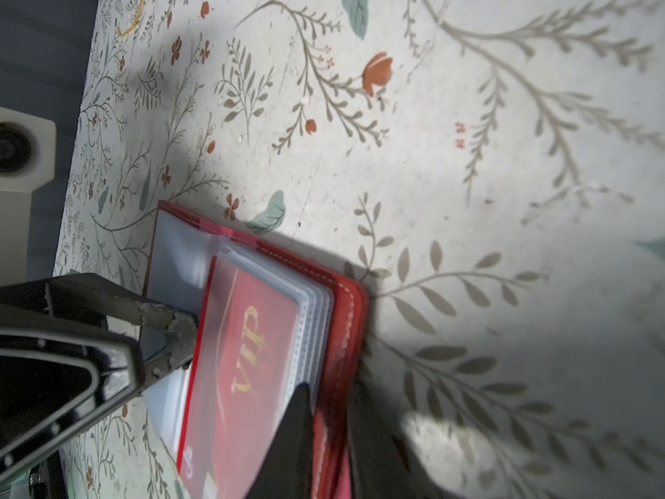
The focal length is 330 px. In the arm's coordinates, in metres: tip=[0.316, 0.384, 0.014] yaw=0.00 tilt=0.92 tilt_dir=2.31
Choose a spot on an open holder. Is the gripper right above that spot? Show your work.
Open holder: at (345, 325)
Going straight down, the gripper lands at: (337, 403)
Gap right in the image ≈ 0.006 m
Gap up in the image ≈ 0.021 m
Image right, in the arm's axes = (cos(yaw), sin(yaw)) = (cos(0.00), sin(0.00)) = (1.000, 0.000)
Image up, in the arm's axes = (-sin(yaw), cos(yaw)) = (0.000, 1.000)
Move = gap right × image right + gap up × image up = 0.006 × (1.000, 0.000) + 0.021 × (0.000, 1.000) = (0.006, 0.021) m
New position = tip + move = (0.316, 0.384) + (0.006, 0.021) = (0.322, 0.405) m
Length of the move = √(0.006² + 0.021²) = 0.022 m
Lined up (within 0.02 m)? 0.022 ≥ 0.02, so no
